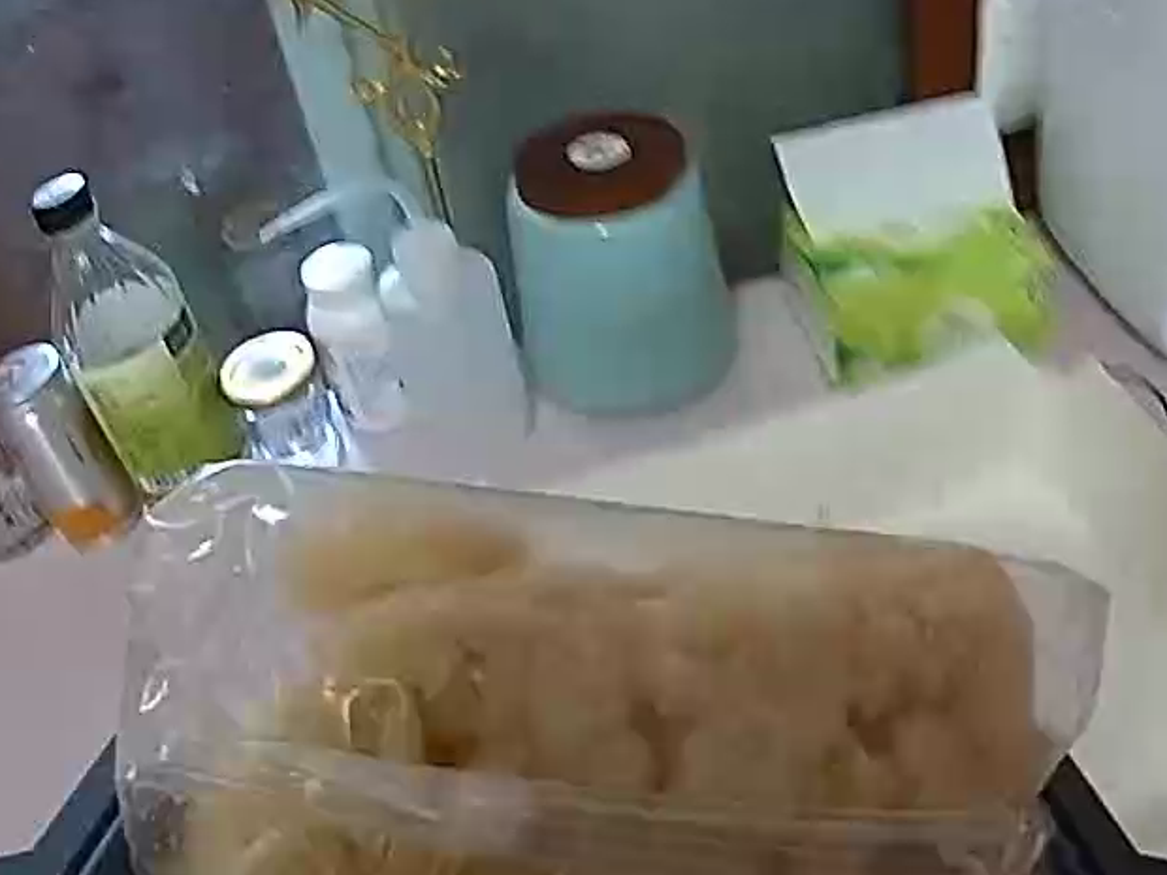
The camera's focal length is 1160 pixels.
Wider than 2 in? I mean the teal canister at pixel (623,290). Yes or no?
yes
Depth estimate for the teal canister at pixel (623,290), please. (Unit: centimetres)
55.5 cm
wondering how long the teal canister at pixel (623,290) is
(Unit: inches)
6.0 in
